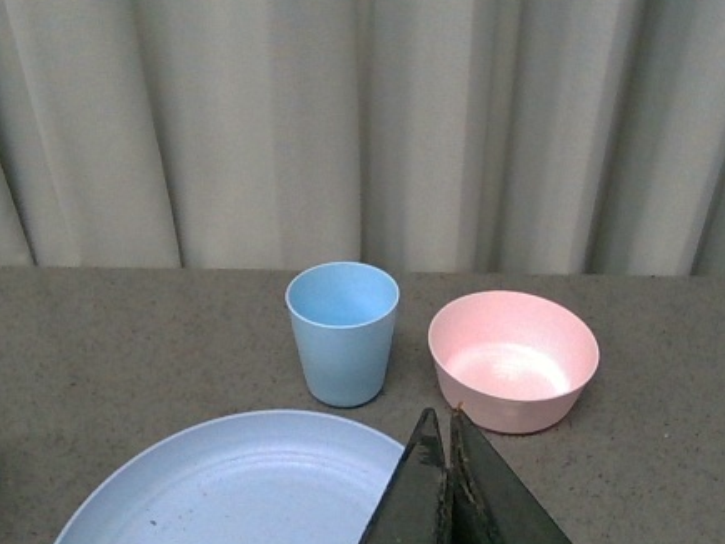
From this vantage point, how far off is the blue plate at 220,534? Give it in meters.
I'd estimate 0.380 m.
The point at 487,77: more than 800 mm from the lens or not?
nope
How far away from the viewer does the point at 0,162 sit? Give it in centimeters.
The depth is 59.6 cm.
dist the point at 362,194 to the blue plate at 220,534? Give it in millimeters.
It's about 333 mm.
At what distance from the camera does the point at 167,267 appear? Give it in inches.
It's 25.2 in away.
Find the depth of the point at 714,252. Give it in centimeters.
It's 64.7 cm away.
